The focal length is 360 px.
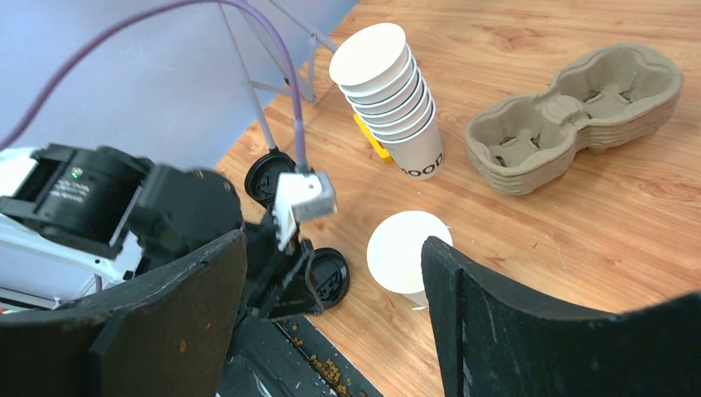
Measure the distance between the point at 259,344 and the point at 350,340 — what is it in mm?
144

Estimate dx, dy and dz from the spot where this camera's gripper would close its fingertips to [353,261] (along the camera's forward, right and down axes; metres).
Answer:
(0.355, 0.015, 0.075)

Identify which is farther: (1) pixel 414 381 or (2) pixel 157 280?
(1) pixel 414 381

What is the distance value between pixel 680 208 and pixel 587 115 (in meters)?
0.134

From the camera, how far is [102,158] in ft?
0.965

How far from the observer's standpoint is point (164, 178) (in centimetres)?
24.6

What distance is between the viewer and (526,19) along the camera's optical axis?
1.953 ft

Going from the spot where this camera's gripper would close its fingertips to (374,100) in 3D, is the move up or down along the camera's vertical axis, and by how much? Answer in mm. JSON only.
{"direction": "up", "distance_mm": 121}

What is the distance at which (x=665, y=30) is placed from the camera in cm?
47.5

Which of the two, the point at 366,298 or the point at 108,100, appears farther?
the point at 108,100

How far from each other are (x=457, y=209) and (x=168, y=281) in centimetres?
43.1

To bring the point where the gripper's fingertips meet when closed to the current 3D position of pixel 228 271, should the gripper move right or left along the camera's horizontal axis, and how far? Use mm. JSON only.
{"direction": "left", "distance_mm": 36}

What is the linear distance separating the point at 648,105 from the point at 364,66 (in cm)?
28.8

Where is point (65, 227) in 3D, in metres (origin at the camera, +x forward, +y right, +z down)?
(0.265, -0.213, 0.023)

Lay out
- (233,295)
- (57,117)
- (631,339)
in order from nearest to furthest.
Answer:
(631,339) < (233,295) < (57,117)

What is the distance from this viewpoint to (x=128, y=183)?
30.0 cm

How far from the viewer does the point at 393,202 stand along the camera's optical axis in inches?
20.72

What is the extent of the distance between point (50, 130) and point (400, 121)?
0.613 m

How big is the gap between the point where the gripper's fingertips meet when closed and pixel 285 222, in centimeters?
19.0

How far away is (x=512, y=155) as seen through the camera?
43.3cm

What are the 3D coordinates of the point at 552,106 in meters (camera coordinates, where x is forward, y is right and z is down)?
(0.399, 0.233, -0.102)

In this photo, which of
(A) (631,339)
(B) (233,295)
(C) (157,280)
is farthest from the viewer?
(B) (233,295)

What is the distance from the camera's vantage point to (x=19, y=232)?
1.261 ft

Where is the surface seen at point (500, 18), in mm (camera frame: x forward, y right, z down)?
(623, 272, -315)

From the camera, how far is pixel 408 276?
34.4cm

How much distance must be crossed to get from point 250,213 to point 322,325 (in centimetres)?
26.6
